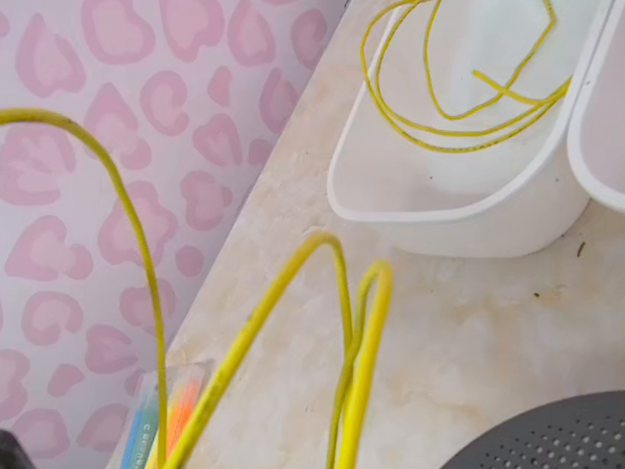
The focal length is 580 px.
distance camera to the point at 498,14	45.4 cm.
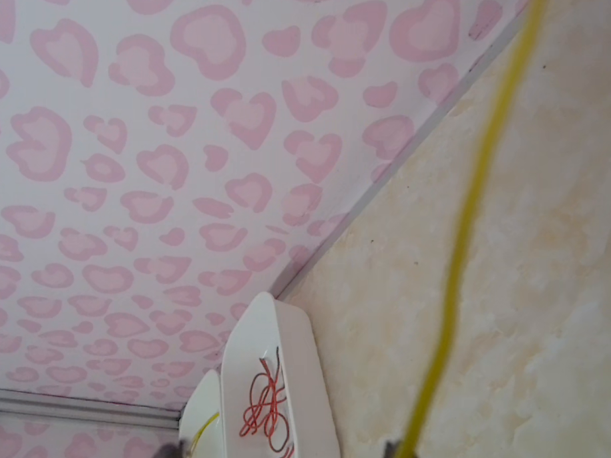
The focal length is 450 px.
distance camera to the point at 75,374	83.8 cm.
